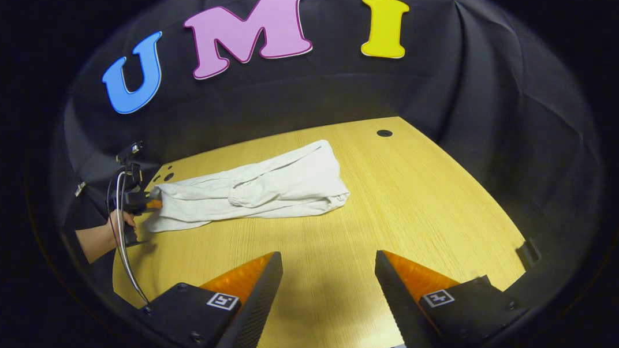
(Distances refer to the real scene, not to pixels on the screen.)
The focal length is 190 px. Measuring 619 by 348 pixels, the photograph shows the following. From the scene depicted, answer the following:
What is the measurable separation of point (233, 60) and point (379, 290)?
2.318ft

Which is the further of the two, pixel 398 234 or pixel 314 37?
pixel 314 37

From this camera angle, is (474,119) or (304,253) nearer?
(304,253)

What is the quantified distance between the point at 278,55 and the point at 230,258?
601 mm

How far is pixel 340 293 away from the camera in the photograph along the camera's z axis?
23.9cm

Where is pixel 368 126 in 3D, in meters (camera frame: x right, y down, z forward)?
(0.220, -0.206, 0.648)

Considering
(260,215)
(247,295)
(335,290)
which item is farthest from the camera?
(260,215)

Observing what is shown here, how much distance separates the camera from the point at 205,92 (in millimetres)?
480

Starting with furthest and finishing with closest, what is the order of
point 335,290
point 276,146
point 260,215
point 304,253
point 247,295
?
point 276,146 → point 260,215 → point 304,253 → point 335,290 → point 247,295

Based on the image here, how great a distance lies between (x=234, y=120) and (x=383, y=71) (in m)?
0.56

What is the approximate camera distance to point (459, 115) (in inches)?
21.49

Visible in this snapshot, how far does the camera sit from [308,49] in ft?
1.39

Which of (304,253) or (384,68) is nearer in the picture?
(304,253)

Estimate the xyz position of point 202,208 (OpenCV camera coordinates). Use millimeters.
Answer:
(-296, 104, 442)

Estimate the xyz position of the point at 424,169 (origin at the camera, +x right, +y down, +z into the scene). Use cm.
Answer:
(30.3, -1.3, 42.0)

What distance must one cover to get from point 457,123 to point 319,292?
84.2cm

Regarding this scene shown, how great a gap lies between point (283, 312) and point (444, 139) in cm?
91.7

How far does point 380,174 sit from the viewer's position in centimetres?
44.2

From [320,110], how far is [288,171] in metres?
0.33

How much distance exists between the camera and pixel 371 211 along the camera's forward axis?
360 millimetres

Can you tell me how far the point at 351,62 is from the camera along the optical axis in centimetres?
47.6

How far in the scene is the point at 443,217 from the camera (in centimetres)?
30.0

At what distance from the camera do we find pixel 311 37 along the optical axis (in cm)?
39.2
